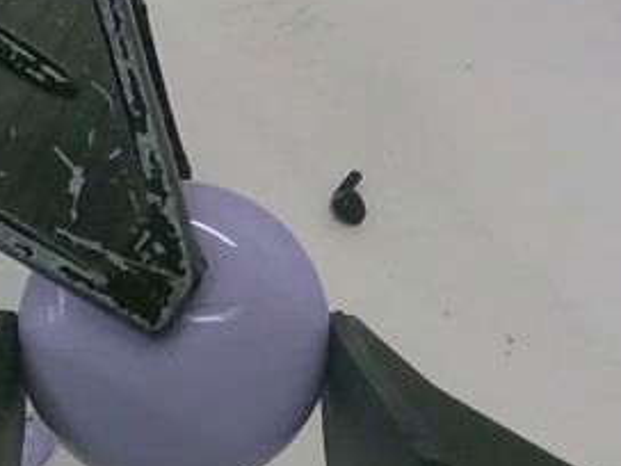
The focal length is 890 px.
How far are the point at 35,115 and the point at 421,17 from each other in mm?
439

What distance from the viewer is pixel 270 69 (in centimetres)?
48.2

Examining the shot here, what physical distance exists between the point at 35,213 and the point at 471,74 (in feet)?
1.35

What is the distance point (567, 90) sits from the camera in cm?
50.6

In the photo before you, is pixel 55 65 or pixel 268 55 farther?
pixel 268 55

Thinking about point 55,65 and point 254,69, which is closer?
point 55,65

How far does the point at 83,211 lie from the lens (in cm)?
11.9

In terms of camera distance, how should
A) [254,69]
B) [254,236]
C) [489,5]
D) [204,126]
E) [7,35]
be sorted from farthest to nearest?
[489,5], [254,69], [204,126], [254,236], [7,35]

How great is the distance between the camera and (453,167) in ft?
1.50

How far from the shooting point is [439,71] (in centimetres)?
50.0

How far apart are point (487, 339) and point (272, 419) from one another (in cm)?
27.4

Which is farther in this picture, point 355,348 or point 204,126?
point 204,126

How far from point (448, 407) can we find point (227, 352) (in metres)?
0.04

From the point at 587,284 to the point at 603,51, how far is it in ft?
0.56

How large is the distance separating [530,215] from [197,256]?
1.111 feet

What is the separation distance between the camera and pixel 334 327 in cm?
14.2

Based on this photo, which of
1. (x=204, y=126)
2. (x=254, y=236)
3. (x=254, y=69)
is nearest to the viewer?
(x=254, y=236)

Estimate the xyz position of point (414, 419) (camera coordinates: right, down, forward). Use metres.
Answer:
(0.011, 0.021, 0.102)

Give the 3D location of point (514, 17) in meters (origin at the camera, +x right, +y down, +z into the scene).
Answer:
(0.118, -0.127, 0.541)

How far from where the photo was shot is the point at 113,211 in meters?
0.12

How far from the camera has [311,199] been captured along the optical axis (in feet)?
1.41

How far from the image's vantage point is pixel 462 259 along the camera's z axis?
1.375 feet

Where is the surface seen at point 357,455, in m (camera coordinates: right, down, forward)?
(0.006, 0.030, 0.122)
